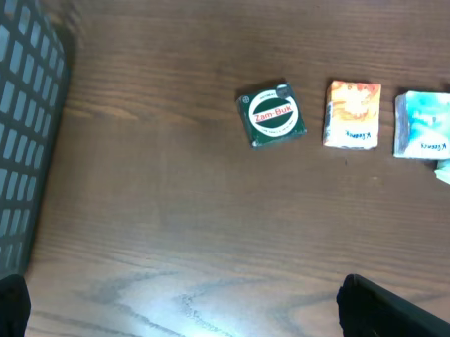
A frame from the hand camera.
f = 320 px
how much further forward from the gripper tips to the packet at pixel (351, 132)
Approximately 278 mm.
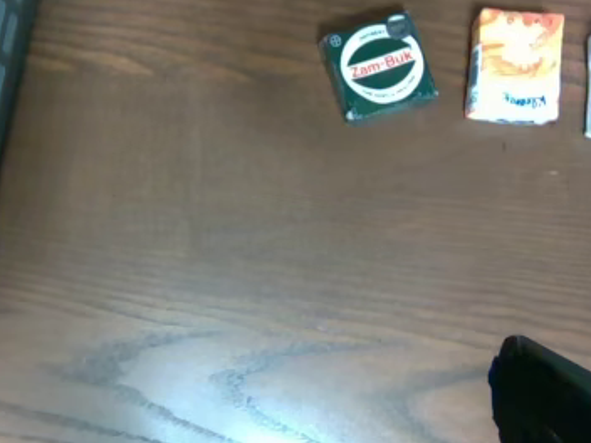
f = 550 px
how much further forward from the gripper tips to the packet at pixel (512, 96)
Approximately 277 mm.
